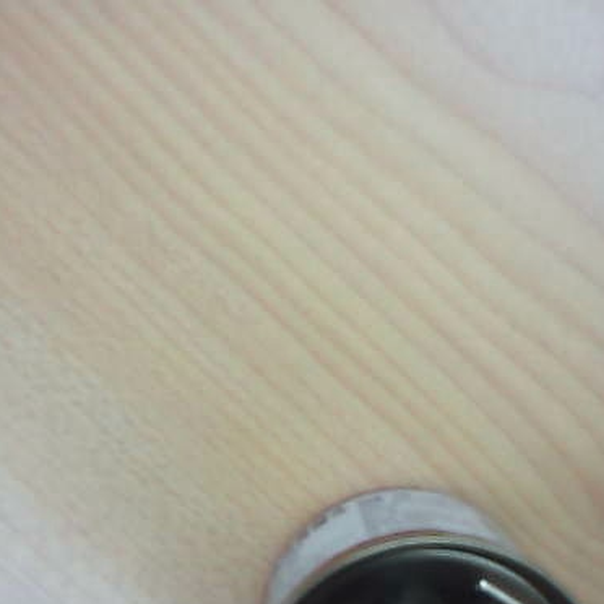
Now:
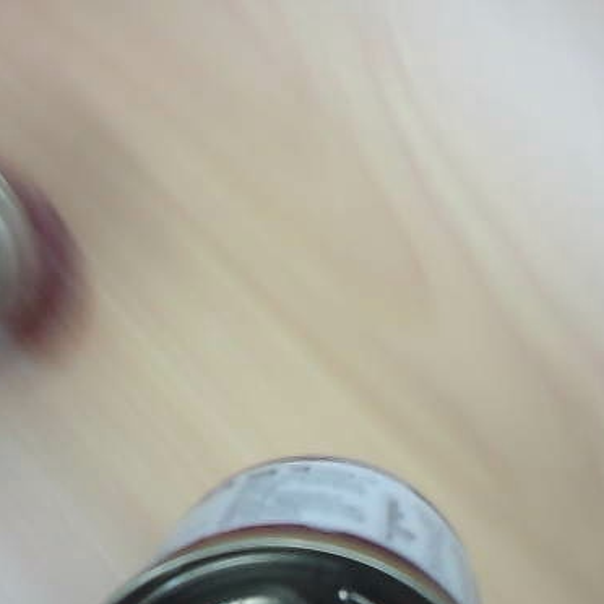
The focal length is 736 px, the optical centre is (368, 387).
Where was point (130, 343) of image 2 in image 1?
out of view
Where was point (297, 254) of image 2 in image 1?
out of view
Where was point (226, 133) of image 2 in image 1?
out of view
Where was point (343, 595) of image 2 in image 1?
moved
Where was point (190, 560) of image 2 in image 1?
moved
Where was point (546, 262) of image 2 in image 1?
out of view
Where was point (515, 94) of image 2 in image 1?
out of view
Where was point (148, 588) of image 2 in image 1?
on the gripper
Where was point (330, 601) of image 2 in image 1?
moved
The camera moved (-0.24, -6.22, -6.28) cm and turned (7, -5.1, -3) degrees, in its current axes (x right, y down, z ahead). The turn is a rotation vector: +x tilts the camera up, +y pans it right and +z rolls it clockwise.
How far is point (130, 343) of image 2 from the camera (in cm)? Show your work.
Match in image 1: out of view, so can't triangulate
Depth by eye ≈ 20.4 cm
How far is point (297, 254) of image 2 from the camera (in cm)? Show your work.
Match in image 1: out of view, so can't triangulate
Depth by eye ≈ 20.3 cm
